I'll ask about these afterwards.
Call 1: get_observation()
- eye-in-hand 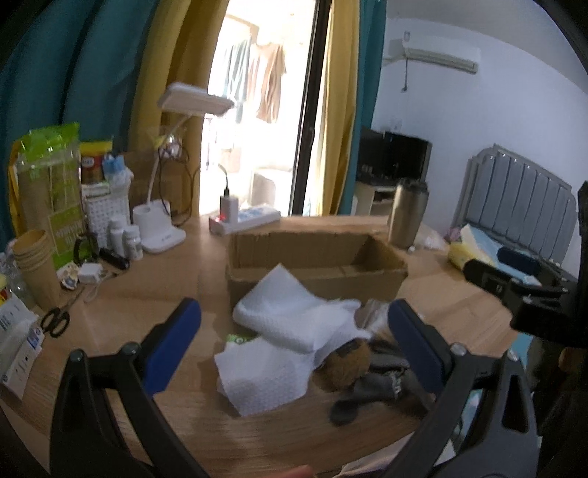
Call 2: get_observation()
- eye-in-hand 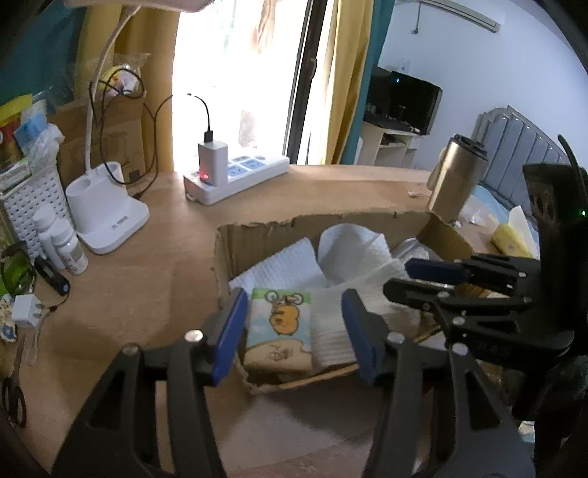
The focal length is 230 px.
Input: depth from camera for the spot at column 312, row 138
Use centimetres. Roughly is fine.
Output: Estimated at 104cm.
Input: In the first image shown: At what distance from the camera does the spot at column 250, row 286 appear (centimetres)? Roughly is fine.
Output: About 25cm.
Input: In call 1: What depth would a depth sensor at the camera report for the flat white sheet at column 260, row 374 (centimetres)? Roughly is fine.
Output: I'd estimate 17cm.
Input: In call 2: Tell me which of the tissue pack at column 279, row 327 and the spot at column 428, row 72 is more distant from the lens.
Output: The farther one is the spot at column 428, row 72.
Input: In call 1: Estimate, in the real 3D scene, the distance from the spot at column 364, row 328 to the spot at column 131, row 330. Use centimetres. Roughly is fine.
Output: About 31cm, straight-line.
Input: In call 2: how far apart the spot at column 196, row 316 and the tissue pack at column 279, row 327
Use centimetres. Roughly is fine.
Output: Best guess: 8cm.
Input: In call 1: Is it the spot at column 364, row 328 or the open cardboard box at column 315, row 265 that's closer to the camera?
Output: Closer: the spot at column 364, row 328
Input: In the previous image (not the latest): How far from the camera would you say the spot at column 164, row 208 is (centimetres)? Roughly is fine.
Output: 42cm.
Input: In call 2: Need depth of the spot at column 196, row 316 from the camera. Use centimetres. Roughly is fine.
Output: 18cm, roughly.
